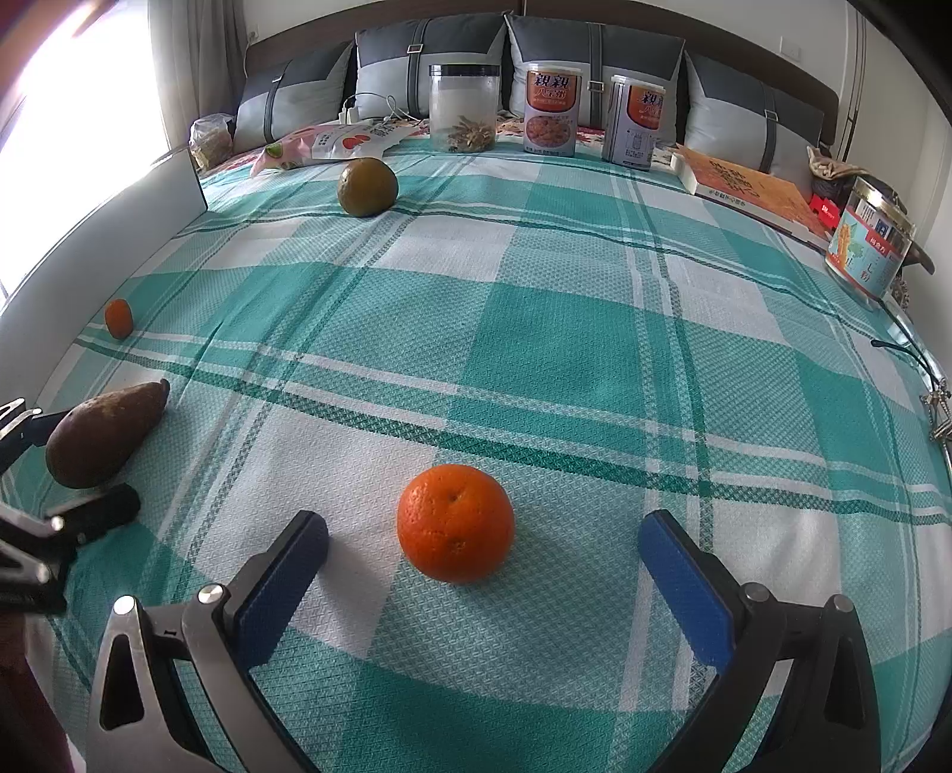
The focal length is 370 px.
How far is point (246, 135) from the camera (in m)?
0.952
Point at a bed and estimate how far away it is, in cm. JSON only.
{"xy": [572, 333], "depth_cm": 16.2}
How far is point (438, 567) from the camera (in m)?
0.088
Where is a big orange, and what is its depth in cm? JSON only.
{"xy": [456, 522], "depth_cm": 8.9}
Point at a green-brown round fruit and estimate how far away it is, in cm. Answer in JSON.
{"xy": [368, 186], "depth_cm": 22.4}
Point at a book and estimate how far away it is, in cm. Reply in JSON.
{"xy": [750, 185], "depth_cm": 30.5}
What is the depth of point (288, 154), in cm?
35.3
